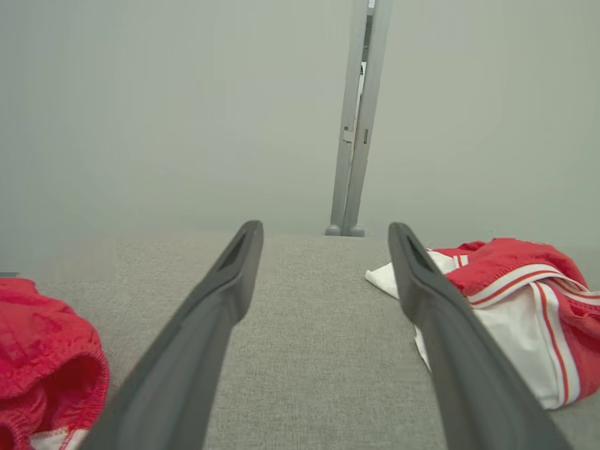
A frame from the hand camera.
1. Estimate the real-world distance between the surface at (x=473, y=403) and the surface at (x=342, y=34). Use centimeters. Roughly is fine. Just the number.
73
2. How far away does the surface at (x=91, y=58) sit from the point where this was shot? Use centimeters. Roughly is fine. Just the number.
63
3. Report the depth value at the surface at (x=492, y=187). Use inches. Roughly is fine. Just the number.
32
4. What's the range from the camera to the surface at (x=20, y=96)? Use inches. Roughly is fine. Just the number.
26
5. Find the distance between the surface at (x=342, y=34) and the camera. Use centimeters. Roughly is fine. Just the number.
64
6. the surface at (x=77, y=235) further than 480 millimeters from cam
yes
